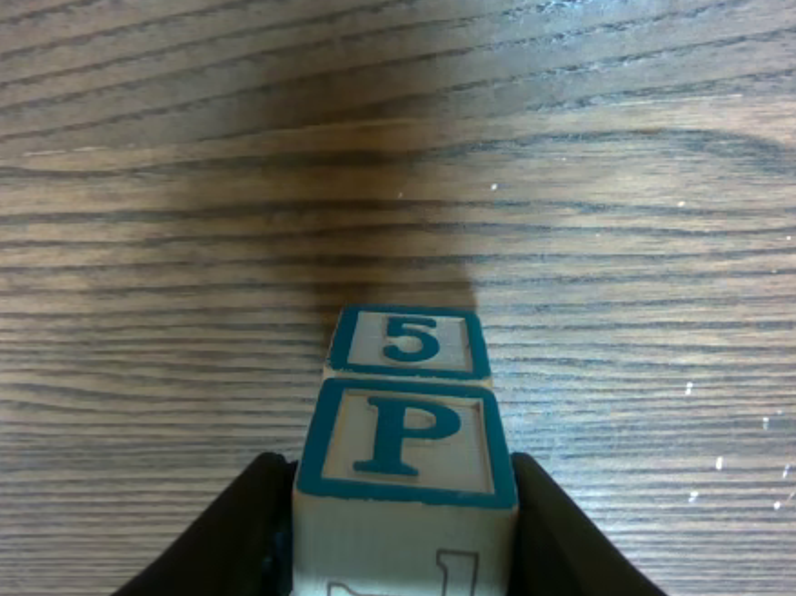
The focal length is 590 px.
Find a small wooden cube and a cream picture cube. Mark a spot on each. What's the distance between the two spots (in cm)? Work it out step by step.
Small wooden cube: pixel (400, 342), depth ≈ 11.3 cm
Cream picture cube: pixel (404, 487), depth ≈ 7.6 cm
Offset in the image plane ≈ 1.5 cm
Depth offset = 11.3 - 7.6 = 3.7 cm
Straight-line distance = √(offset in the image plane² + depth offset²) = √(1.5² + 3.7²) = 4.0 cm
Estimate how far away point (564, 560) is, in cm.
6.2
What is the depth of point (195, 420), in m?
0.145
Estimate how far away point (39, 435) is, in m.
0.149
